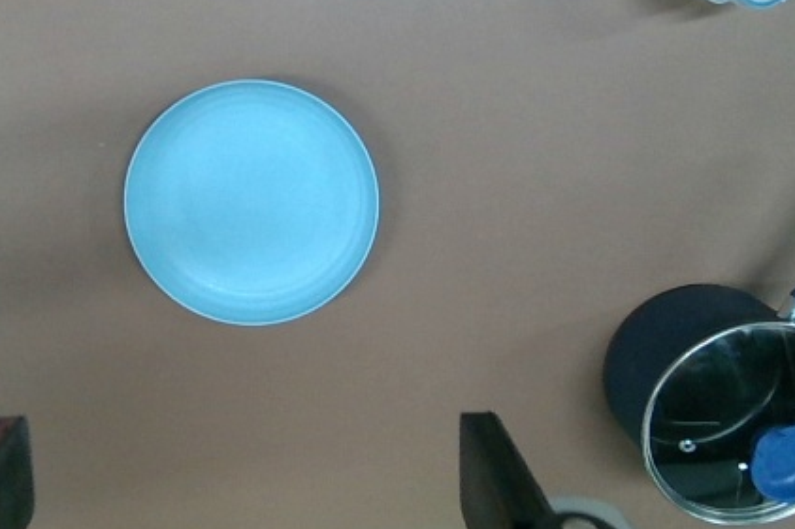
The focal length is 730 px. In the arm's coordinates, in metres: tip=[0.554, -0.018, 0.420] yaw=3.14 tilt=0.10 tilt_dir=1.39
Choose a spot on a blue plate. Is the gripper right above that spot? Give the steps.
Blue plate: pixel (251, 202)
Going straight down, the gripper lands at: (286, 122)
Offset right in the picture: about -0.029 m
Offset up in the picture: about -0.064 m
Picture right, in the arm's axes = (cos(yaw), sin(yaw)) = (cos(3.14), sin(3.14)) = (-1.000, 0.002)
Picture up, in the arm's axes = (-sin(yaw), cos(yaw)) = (-0.002, -1.000)
Move = offset right * picture right + offset up * picture up = -0.029 * (-1.000, 0.002) + (-0.064) * (-0.002, -1.000) = (0.029, 0.064) m
Goal = tip + move = (0.554, -0.018) + (0.029, 0.064) = (0.583, 0.046) m
Length of the move = sqrt(0.029^2 + 0.064^2) = 0.070 m
Lined up (within 0.02 m)? 0.070 >= 0.02, so no
